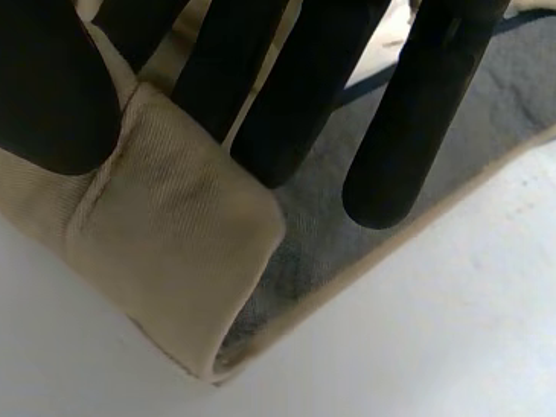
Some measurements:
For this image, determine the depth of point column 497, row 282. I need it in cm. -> 20 cm
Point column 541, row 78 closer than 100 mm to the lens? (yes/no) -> no
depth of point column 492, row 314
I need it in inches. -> 7 in
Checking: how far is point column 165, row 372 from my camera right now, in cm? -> 14 cm
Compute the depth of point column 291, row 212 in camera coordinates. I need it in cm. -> 17 cm
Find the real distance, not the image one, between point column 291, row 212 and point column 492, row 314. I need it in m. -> 0.07 m
